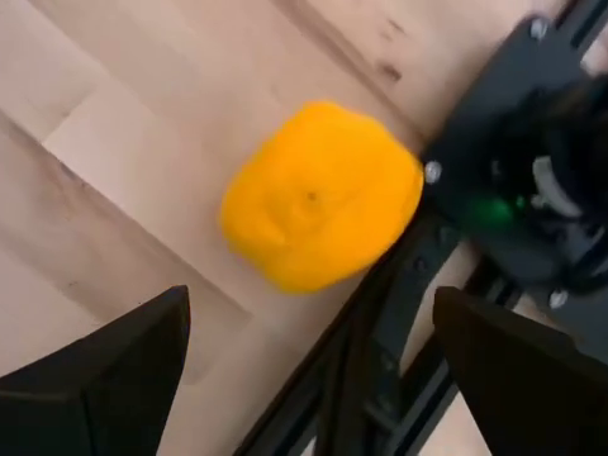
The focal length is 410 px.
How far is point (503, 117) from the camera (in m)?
0.206
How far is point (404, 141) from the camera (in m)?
0.230
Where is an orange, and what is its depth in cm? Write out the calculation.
Pixel: (323, 195)
Edges: (257, 268), (387, 131)
Size in the image = sqrt((387 - 257)^2 + (268 - 131)^2) = 189 px
Real size ≈ 7.2 cm
Distance from the camera = focal length * real size / size in the image = 410 * 7.2 / 189 = 15.6 cm
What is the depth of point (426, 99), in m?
0.234
